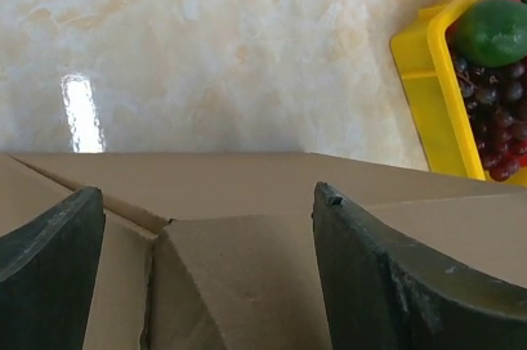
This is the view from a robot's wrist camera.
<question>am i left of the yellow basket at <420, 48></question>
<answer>Yes.</answer>
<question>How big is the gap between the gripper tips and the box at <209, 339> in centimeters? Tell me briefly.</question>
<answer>4.0 cm from the fingertips.</answer>
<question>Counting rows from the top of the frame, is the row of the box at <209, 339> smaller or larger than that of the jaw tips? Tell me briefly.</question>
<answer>The row number is larger for the box at <209, 339>.</answer>
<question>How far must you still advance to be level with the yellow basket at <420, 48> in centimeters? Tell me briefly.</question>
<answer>About 29.1 cm along the axis.</answer>
